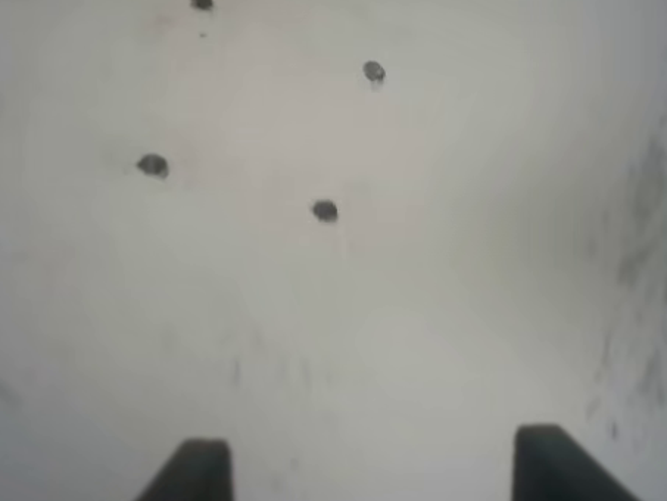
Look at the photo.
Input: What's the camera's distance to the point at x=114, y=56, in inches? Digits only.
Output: 14.9
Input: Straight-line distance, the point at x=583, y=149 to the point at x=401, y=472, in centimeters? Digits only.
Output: 15.6
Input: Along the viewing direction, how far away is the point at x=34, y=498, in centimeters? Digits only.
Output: 34.6
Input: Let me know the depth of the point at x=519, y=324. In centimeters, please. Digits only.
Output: 36.8
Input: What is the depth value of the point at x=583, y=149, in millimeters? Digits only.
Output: 384
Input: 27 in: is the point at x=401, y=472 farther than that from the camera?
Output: no
